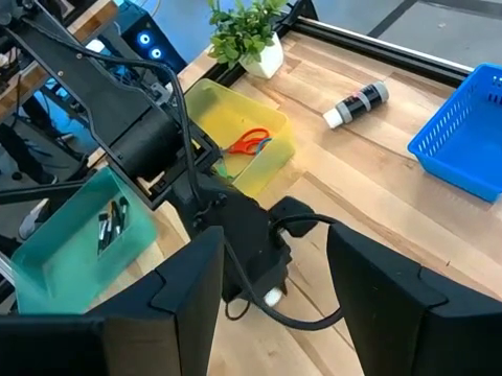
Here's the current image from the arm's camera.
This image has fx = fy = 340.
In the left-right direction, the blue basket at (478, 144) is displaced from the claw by twenty-eight centimetres right.
